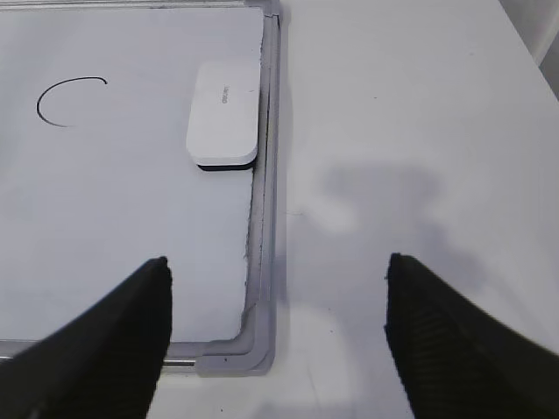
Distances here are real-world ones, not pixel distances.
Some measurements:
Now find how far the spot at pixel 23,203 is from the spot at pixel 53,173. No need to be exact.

Roughly 4 cm in a straight line.

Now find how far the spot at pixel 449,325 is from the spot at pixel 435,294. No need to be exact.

Roughly 1 cm in a straight line.

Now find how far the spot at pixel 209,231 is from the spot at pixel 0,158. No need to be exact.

Roughly 21 cm in a straight line.

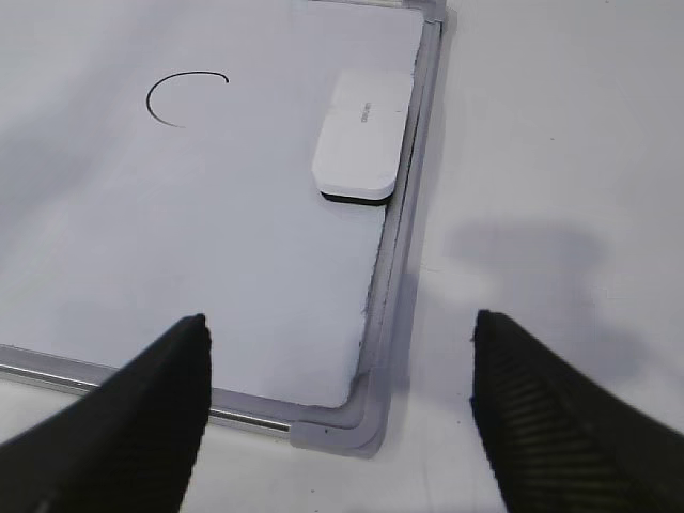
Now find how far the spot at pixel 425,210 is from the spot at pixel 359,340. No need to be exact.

Roughly 12 cm in a straight line.

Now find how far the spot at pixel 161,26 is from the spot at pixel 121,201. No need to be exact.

Roughly 22 cm in a straight line.

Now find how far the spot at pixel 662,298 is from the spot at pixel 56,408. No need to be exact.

Roughly 36 cm in a straight line.

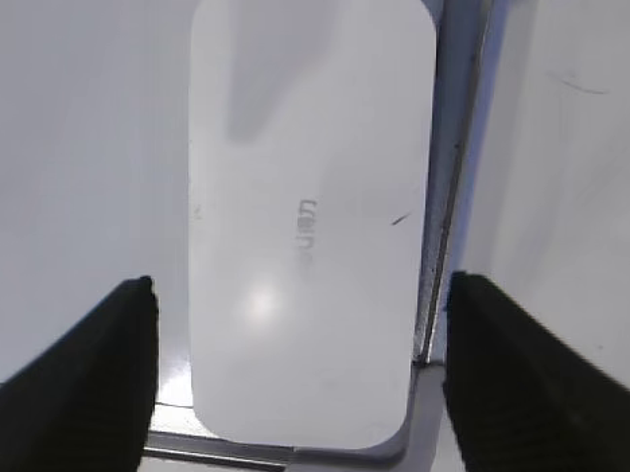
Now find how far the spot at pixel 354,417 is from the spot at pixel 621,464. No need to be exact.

Roughly 13 cm in a straight line.

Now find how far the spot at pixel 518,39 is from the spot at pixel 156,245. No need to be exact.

Roughly 13 cm in a straight line.

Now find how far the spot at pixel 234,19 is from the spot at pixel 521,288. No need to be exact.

Roughly 13 cm in a straight line.

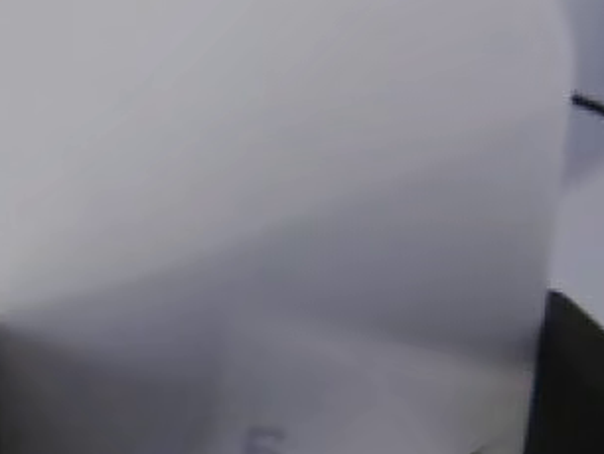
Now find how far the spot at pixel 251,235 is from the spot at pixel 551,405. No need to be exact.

Roughly 4 cm in a straight line.

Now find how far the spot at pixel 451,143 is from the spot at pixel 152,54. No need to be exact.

Roughly 3 cm in a straight line.

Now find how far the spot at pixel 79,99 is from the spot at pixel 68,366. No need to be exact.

Roughly 3 cm in a straight line.

